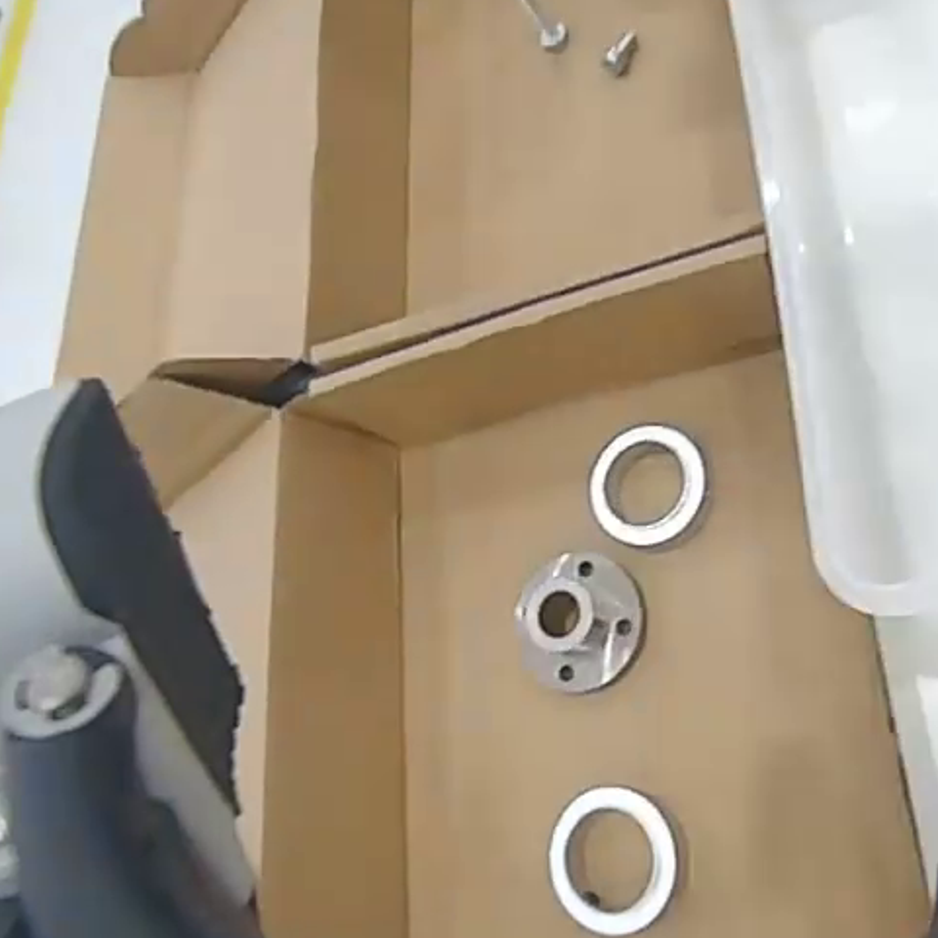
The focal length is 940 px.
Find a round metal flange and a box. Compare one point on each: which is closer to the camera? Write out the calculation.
Round metal flange: pixel (577, 610), depth ≈ 38.4 cm
Box: pixel (342, 151), depth ≈ 46.9 cm
Comparison: 38.4 < 46.9
Closer: round metal flange
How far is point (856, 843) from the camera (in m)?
0.31
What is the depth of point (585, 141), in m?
0.47
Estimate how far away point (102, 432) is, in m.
0.11
